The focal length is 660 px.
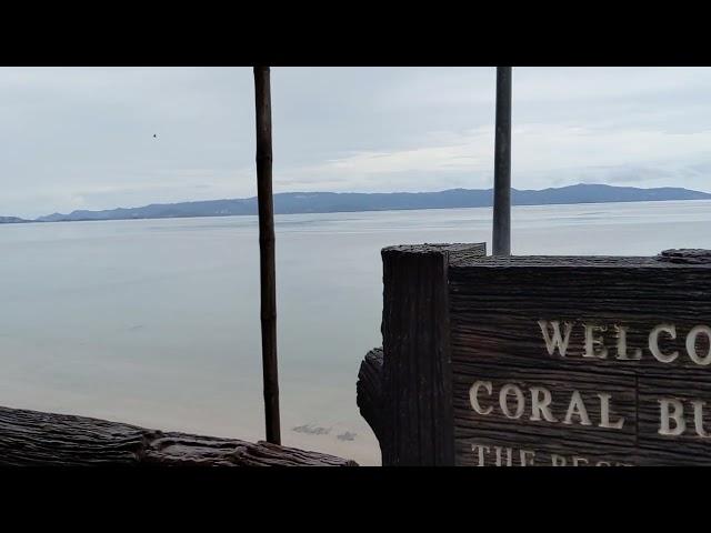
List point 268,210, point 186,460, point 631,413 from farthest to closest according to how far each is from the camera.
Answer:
point 268,210 > point 186,460 > point 631,413

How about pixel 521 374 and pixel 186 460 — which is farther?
pixel 186 460

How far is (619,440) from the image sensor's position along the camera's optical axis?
137cm

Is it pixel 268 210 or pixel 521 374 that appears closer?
pixel 521 374

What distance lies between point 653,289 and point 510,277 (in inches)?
11.0

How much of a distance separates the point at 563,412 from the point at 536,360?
12 cm

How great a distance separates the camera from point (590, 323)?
135 cm

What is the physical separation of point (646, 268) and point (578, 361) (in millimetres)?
231

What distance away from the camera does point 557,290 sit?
1.37 m

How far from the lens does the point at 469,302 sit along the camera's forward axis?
1439 mm

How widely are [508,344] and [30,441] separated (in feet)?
4.95

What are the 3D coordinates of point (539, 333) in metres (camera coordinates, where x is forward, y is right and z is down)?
(1.38, 0.38, 0.14)

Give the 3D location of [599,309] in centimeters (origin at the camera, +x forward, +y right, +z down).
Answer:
(134, 50, 9)

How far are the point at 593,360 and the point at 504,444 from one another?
27 cm

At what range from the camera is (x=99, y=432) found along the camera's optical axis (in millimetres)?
2020

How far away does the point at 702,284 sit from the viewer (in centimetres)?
129

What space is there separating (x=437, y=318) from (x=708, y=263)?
554 mm

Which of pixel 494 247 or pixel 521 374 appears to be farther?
pixel 494 247

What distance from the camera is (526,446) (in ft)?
4.66

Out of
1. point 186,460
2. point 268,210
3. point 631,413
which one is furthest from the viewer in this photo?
point 268,210

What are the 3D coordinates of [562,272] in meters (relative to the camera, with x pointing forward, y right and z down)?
(1.36, 0.43, 0.01)

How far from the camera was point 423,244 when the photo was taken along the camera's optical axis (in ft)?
5.16

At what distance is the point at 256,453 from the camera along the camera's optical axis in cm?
190
